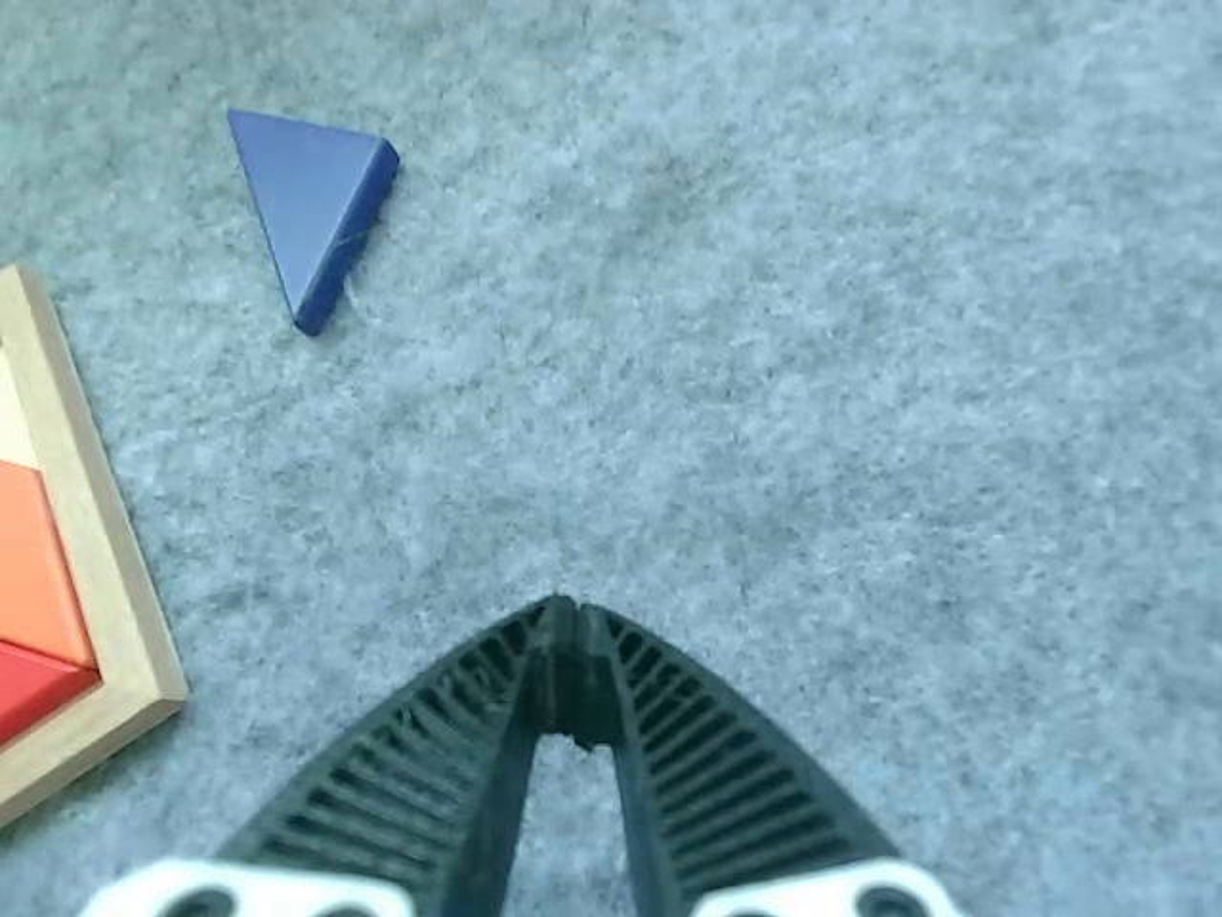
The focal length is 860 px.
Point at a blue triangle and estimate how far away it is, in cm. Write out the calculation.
Location: (319, 180)
Endpoints: (264, 225), (389, 185)
Span in the image = √((389 - 264)² + (225 - 185)²) = 131 px
Real span ≈ 2.9 cm
Distance = focal length × real span / span in the image = 860 × 2.9 / 131 = 19.0 cm
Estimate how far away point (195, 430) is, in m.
0.191
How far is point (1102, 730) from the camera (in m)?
0.133
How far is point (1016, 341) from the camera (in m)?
0.154
